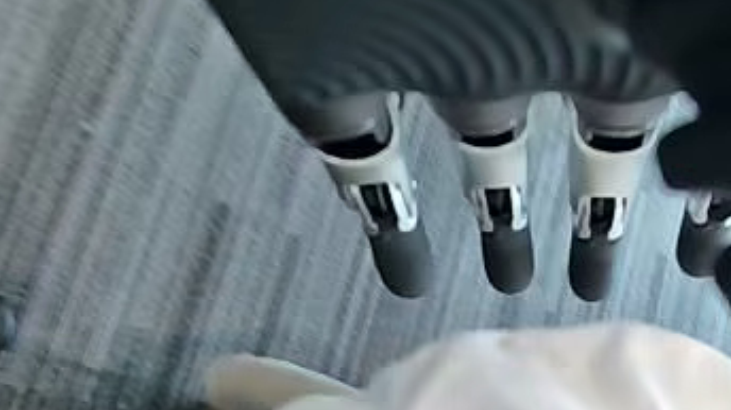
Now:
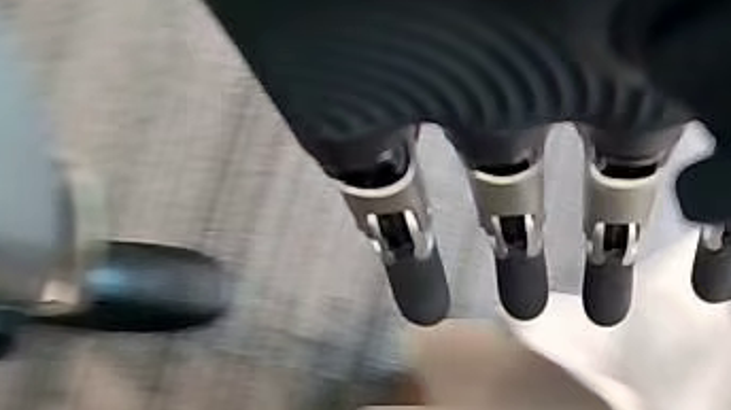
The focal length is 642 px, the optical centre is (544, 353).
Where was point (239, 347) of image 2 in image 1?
[23, 380]
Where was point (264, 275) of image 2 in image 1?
[52, 304]
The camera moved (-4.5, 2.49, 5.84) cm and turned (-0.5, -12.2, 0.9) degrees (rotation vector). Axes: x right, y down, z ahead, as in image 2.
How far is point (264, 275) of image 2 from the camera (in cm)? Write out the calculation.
In image 1: (52, 304)
Lens distortion: small
With the camera's turn undone = (52, 304) rotated by (0.5, 12.2, -0.9) degrees = (240, 310)
Shift in y = 310 - 275 = 35 px
Pixels from centre = 310 - 353 = -43 px
Depth = (focal length * move down - pixels from centre * move ahead) / shift = (642 * 2.49 - (-43) * 5.84) / 35 = (1598.58 - (-251.12)) / 35 = 1849.7 / 35 = 52.8 cm
